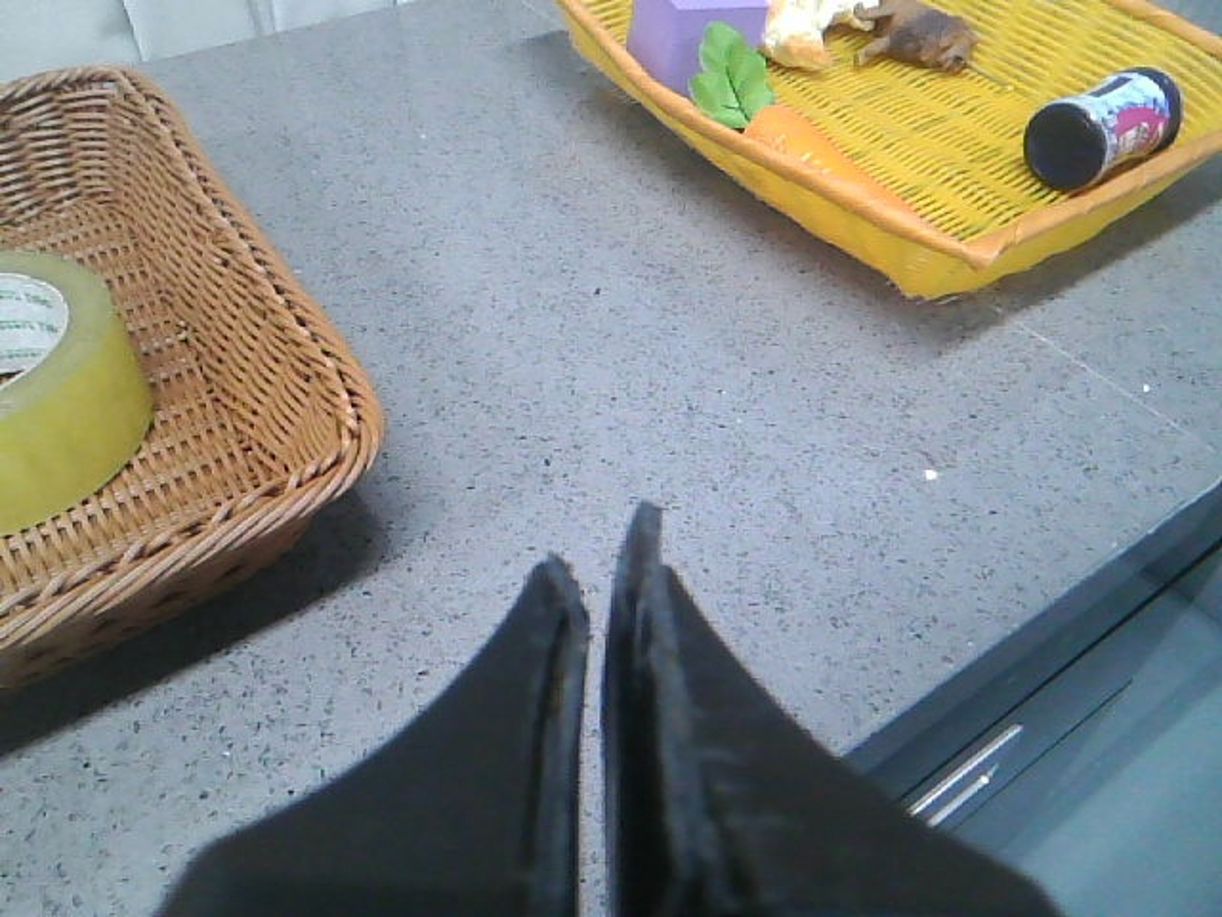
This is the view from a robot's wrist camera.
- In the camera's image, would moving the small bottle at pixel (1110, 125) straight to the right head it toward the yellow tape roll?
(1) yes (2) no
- 2
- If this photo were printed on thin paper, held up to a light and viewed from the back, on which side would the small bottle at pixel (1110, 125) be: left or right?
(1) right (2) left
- 2
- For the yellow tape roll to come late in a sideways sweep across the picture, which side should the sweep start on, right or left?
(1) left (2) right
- 2
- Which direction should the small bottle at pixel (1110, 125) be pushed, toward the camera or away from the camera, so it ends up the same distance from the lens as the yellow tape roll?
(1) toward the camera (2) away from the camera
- 1
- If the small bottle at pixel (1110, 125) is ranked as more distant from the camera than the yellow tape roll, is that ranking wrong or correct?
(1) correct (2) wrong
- 1
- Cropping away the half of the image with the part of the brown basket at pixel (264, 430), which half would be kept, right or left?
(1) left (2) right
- 2
